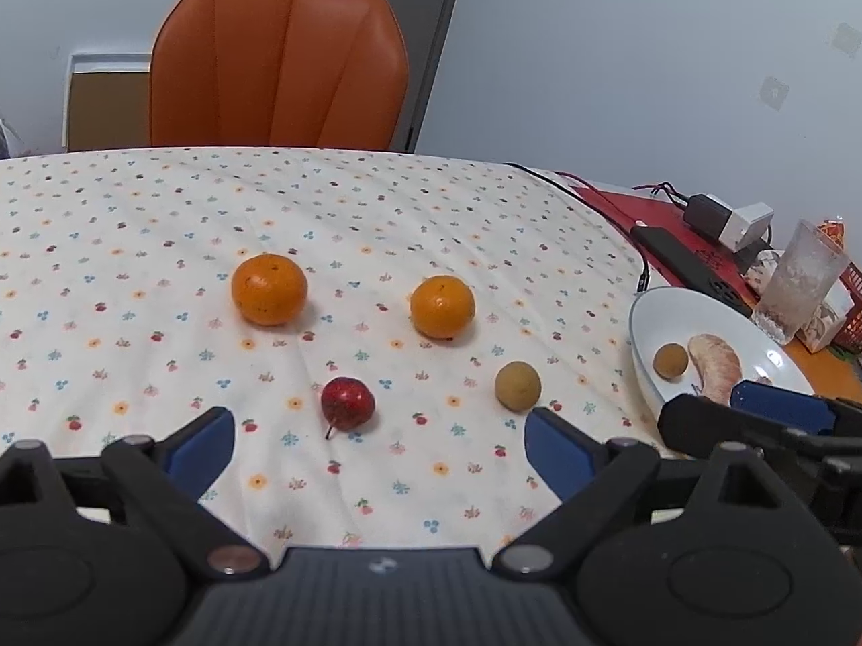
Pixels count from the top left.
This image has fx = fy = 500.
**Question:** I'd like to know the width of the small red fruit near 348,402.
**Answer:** 2.5 cm

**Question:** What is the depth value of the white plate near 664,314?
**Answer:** 34.9 cm

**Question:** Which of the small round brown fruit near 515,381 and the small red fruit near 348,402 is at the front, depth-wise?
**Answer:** the small red fruit

